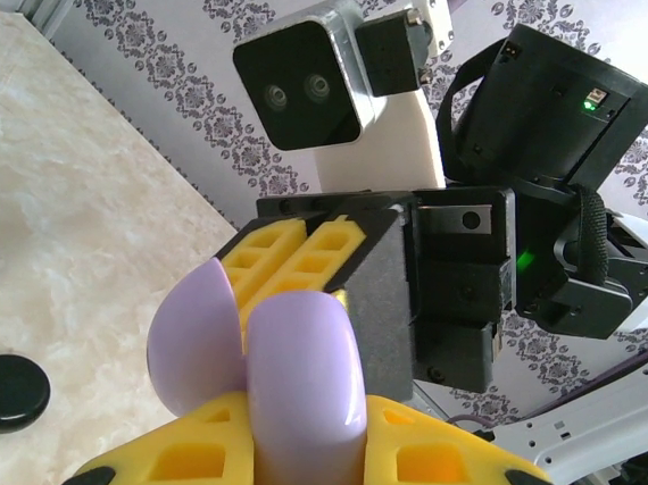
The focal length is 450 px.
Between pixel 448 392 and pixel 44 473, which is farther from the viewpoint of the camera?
pixel 448 392

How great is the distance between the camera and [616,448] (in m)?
0.380

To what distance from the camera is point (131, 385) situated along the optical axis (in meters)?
0.348

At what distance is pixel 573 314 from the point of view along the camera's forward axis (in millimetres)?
225

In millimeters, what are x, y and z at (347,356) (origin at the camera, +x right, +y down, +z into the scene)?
(4, 19, 75)

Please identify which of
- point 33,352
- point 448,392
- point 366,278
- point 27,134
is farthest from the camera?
point 448,392

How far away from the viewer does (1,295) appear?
312 mm

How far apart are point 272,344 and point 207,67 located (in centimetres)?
65.4

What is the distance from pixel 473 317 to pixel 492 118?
0.309 ft

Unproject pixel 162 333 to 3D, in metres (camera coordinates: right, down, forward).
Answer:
(-0.034, 0.019, 0.091)

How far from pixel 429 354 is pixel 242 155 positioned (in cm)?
58.0

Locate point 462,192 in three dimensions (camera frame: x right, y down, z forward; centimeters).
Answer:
(4.6, -1.7, 15.2)

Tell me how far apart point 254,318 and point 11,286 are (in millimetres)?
330

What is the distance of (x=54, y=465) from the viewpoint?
26.7cm

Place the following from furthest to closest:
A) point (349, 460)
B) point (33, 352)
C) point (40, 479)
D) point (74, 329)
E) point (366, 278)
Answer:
point (74, 329) > point (33, 352) > point (40, 479) > point (366, 278) > point (349, 460)

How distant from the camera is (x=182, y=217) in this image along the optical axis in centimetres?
56.5

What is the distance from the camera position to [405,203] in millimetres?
146

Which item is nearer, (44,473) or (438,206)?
(438,206)

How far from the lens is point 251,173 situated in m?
0.693

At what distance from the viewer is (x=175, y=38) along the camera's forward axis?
63.9 cm

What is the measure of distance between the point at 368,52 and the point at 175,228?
0.442 meters

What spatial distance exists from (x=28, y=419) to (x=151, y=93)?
0.535 meters

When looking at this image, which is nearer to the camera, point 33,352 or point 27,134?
point 33,352
